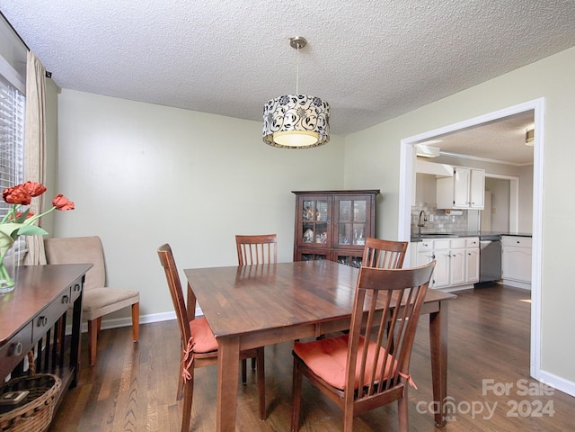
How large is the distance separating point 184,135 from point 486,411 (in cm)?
351

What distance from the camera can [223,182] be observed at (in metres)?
3.45

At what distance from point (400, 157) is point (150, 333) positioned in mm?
3231

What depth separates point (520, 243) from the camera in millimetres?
4758

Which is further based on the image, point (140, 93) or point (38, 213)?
point (140, 93)

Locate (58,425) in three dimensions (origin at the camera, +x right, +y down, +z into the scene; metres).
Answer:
(-1.26, 1.15, 1.59)

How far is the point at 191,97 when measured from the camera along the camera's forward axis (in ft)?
9.53

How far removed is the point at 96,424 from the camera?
160cm

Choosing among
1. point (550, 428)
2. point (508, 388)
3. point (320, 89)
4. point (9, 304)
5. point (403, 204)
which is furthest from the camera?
point (403, 204)

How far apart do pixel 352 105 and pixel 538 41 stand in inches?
58.9

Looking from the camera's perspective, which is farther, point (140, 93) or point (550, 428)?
point (140, 93)

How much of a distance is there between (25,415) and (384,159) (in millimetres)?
3614

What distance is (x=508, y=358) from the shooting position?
2.42 m

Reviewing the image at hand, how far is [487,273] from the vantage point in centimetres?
490

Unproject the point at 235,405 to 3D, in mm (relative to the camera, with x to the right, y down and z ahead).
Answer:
(-200, 731, 1113)

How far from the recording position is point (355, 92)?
270 cm

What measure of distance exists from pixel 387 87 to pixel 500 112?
919 mm

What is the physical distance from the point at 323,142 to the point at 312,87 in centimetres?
98

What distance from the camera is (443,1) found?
1.54 meters

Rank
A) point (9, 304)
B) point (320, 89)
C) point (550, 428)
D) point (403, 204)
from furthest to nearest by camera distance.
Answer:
point (403, 204), point (320, 89), point (550, 428), point (9, 304)

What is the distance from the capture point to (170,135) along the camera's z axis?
3191 mm

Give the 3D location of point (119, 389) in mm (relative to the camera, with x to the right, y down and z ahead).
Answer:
(-1123, 1153, 1920)

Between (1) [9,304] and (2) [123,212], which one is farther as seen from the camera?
(2) [123,212]
